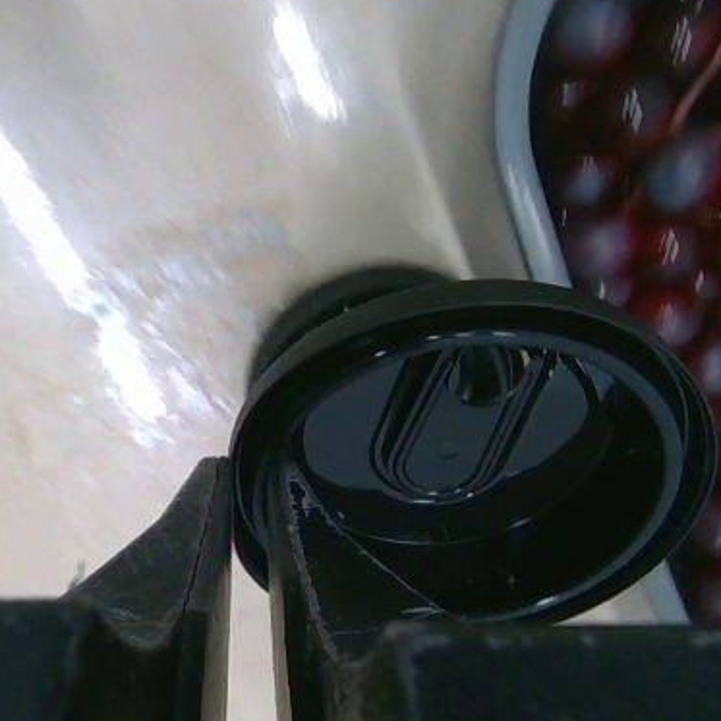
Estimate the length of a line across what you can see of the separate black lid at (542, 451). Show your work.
Physical size ≈ 9.3 cm
Endpoints: (232, 444), (716, 455)
Size in pixels = √((716 − 232)² + (455 − 444)²) = 484 px
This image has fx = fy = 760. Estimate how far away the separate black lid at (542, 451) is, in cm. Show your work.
Depth = focal length × physical size ÷ size in pixels = 760 × 9.3 ÷ 484 = 14.6 cm
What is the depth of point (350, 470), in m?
0.161
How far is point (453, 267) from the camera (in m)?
0.261
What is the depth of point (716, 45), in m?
0.188
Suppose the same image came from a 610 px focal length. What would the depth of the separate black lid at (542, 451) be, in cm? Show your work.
Depth = focal length × physical size ÷ size in pixels = 610 × 9.3 ÷ 484 = 11.7 cm
